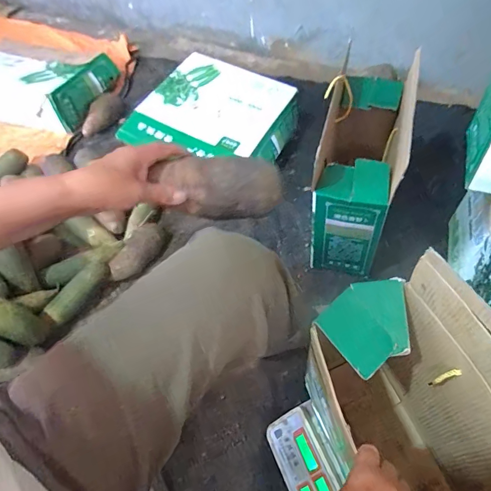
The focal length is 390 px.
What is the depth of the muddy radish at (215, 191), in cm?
45.8
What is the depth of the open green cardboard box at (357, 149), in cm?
86.8
